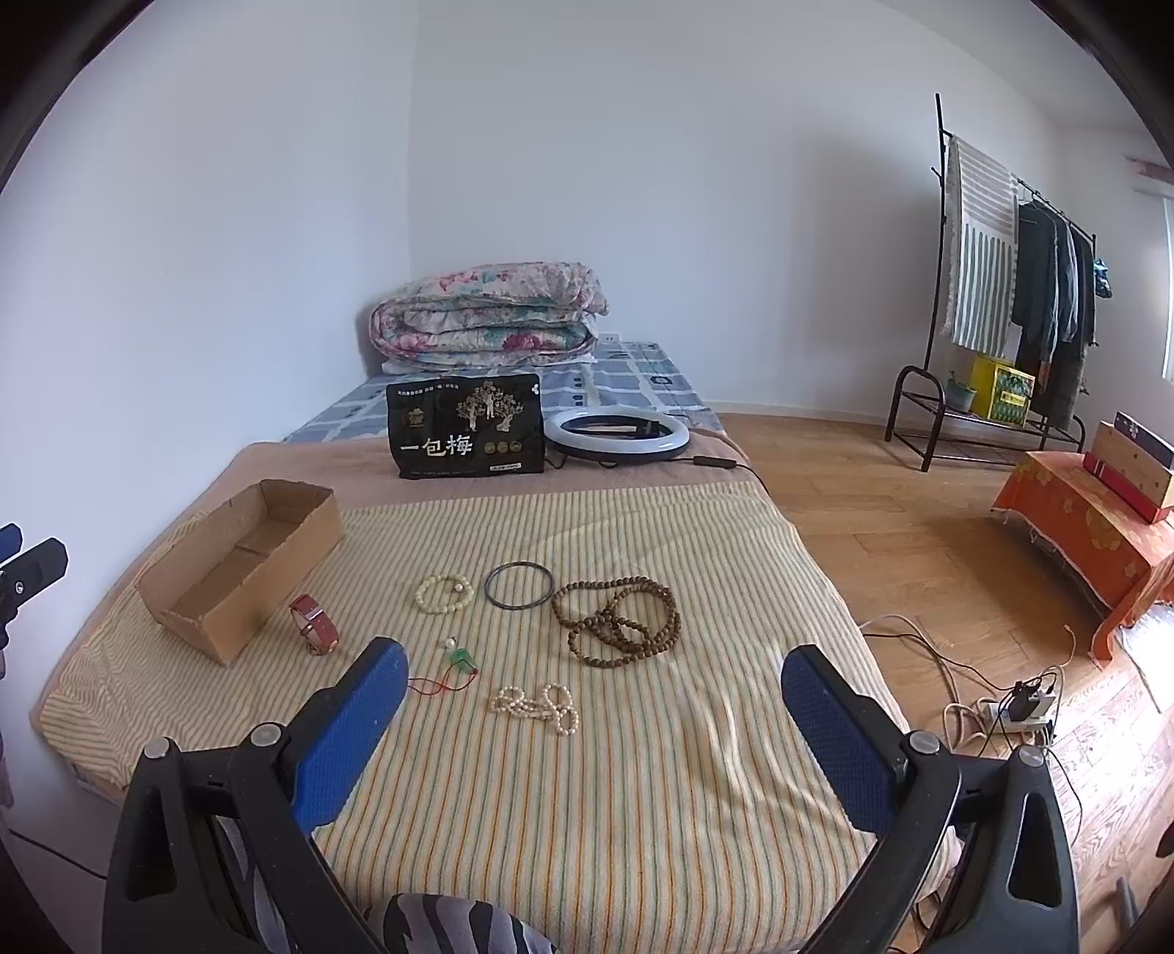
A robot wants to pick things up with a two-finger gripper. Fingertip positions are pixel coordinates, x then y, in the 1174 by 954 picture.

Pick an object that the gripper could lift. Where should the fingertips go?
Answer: [[300, 645], [332, 616]]

